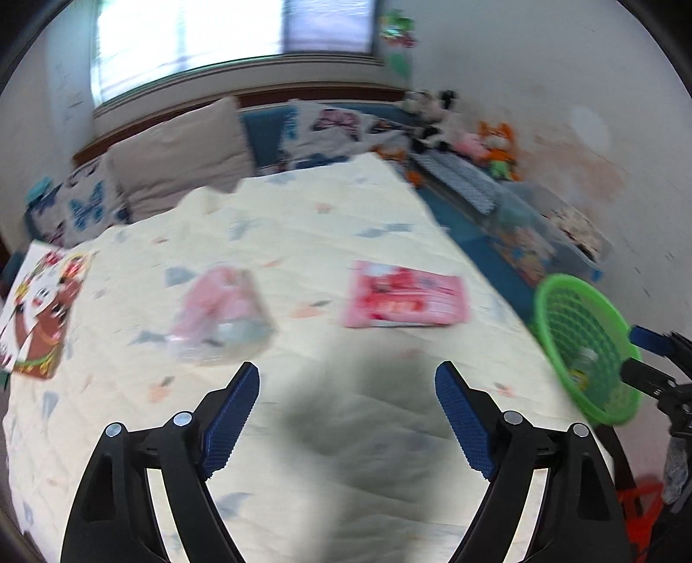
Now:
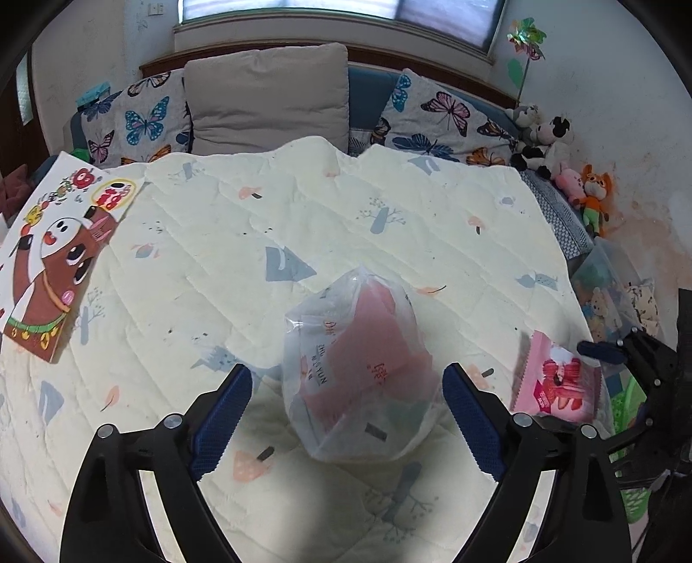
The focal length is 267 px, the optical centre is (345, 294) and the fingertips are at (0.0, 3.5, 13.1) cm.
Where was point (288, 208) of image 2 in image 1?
[183, 242]
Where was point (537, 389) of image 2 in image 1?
[358, 302]
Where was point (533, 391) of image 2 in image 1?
[356, 304]
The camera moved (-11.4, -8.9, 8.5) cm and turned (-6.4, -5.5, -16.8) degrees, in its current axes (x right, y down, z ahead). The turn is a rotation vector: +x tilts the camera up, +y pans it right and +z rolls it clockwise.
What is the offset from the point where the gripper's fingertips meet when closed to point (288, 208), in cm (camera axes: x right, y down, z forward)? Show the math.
Match in image 1: (183, 242)
Lens distortion: too large to triangulate
Depth ≈ 26.0 cm
Right of the camera ≈ -5.8 cm
Down from the camera ≈ -8.9 cm
Offset = (right, down, depth) - fingertips = (-5.8, -8.9, 26.0) - (0.0, 3.5, 13.1) = (-5.8, -12.4, 12.9) cm
Between the fingers? no
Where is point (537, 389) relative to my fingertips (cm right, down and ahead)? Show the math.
Match in image 1: (358, 302)
Lens distortion: too large to triangulate
Depth ≈ 16.5 cm
Right of the camera ≈ 15.6 cm
Down from the camera ≈ 7.7 cm
Offset = (right, down, depth) - fingertips = (15.6, 7.7, 16.5) - (0.0, 3.5, 13.1) = (15.6, 4.2, 3.4) cm
Between the fingers? no
